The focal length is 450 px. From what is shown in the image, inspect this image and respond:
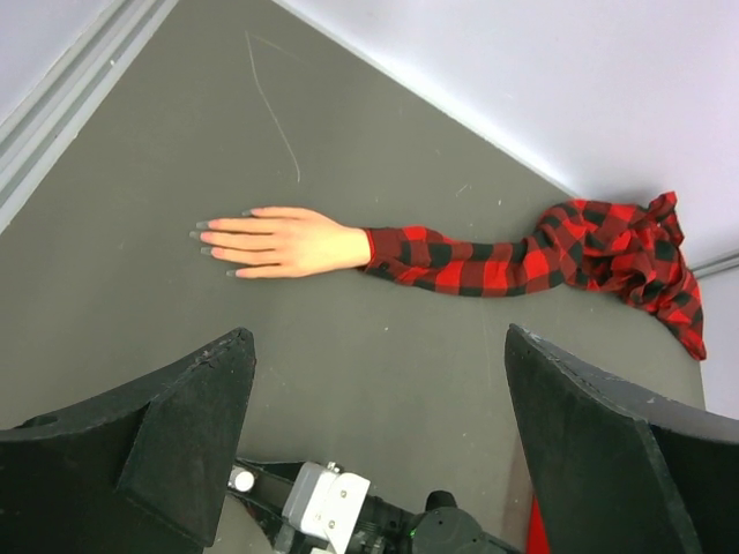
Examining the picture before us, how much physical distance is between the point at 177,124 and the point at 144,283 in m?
0.203

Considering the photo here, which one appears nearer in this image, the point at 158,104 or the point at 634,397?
the point at 634,397

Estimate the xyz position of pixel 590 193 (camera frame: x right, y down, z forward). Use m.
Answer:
(0.429, -0.168, 0.894)

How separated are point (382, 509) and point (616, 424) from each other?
351 millimetres

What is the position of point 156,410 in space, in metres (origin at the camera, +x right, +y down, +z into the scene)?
(-0.042, 0.026, 0.086)

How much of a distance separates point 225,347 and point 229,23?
642 millimetres

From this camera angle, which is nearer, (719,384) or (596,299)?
(596,299)

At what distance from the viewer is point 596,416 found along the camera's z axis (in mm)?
83

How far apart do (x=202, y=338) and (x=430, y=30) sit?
564mm

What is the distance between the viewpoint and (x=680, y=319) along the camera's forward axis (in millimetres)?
863

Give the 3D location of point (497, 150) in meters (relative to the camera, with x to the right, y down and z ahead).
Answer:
(0.219, -0.229, 0.812)

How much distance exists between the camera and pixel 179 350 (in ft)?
1.481

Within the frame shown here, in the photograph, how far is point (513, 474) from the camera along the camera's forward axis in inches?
23.32

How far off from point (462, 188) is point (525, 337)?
2.086 ft

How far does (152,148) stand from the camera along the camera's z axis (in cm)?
50.8

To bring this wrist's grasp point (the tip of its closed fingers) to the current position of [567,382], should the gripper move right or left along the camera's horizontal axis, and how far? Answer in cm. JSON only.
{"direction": "right", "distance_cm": 4.0}

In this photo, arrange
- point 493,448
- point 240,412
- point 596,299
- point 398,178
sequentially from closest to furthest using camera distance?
point 240,412, point 493,448, point 398,178, point 596,299

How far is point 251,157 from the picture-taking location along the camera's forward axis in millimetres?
565

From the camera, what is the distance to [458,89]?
0.766 m

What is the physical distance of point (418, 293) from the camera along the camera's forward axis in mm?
618

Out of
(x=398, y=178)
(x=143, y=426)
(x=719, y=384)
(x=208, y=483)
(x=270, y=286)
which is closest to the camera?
(x=143, y=426)

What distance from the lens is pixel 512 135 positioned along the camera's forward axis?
819mm

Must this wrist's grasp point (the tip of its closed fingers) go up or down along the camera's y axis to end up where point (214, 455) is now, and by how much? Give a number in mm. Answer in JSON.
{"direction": "down", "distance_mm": 26}

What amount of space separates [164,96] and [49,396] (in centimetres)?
35.5

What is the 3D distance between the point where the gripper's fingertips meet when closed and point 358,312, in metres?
0.416

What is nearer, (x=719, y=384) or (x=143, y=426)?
(x=143, y=426)

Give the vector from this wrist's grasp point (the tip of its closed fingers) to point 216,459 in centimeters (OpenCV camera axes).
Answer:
(-4.2, 2.8, -3.5)
